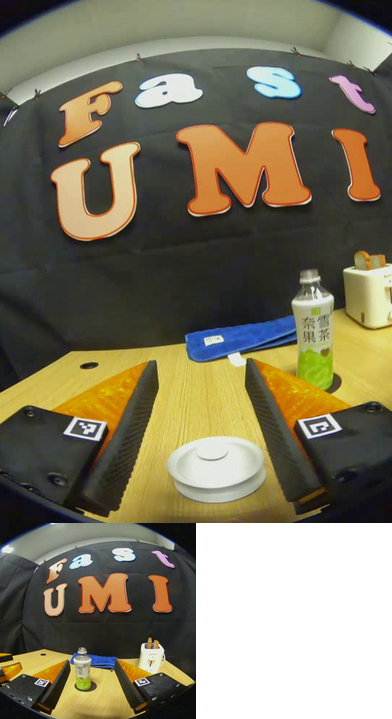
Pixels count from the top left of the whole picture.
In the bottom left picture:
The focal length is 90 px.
[request] Depth of the folded blue towel @ <94, 661> from the viewer? Give it in millimetres.
[reply] ~506 mm
[request] Tell me: the bottle @ <82, 670> or the white toaster @ <151, 653>, which is nearer the camera?
[reply] the bottle
[request] quick check: the coaster @ <92, 687> or point <97, 679> closer to cam?
[reply] the coaster @ <92, 687>
[request] Give the 3D distance separating the white toaster @ <151, 653> and the bottle @ <82, 670>. Give it in millimetres.
[reply] ~303 mm
[request] camera-to-point <38, 570> minus camera-to-point <56, 578>? Give it in millimetres.
[reply] ~173 mm
[request] depth check: point <120, 645> vs point <63, 631>, which is farther
[reply] point <63, 631>
[request] Please give distance of the folded blue towel @ <94, 661> from the coaster @ <92, 687>. Give it in millimetres.
[reply] ~234 mm
